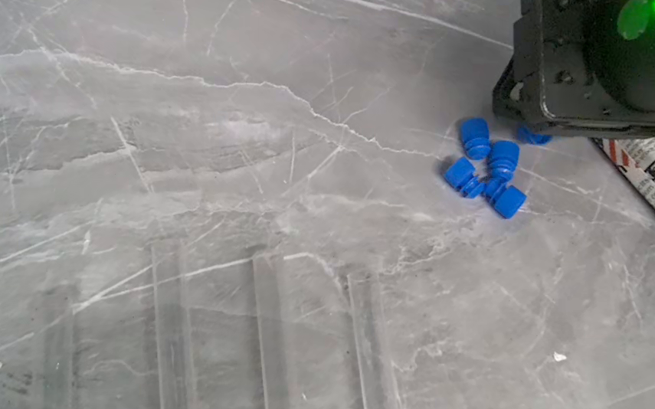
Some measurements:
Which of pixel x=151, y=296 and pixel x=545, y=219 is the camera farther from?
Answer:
Pixel x=545, y=219.
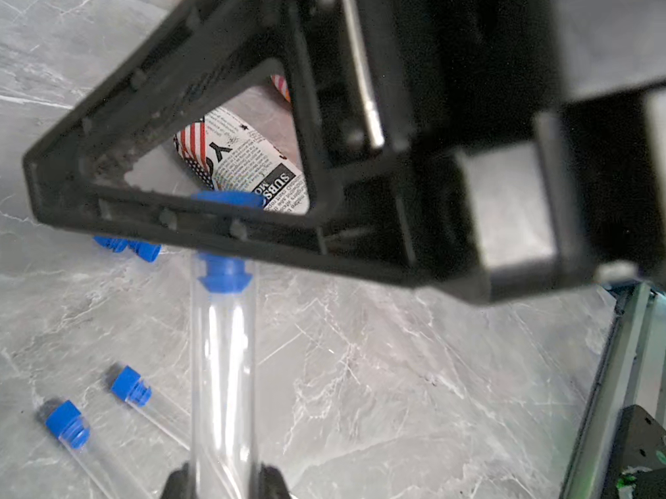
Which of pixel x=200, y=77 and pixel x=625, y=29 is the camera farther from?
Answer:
Pixel x=200, y=77.
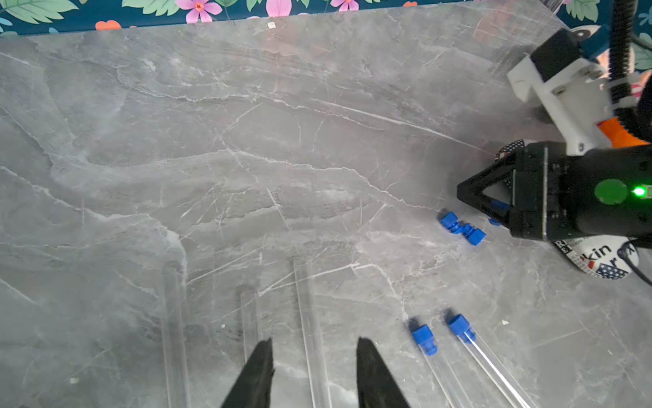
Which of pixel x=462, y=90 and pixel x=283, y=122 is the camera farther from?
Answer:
Pixel x=462, y=90.
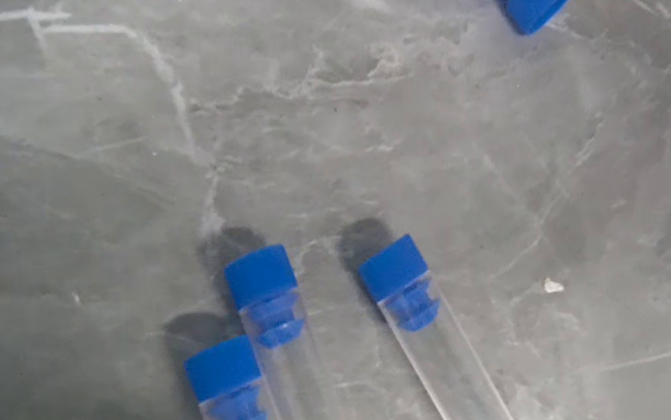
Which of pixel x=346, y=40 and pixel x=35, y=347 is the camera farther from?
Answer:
Pixel x=346, y=40.
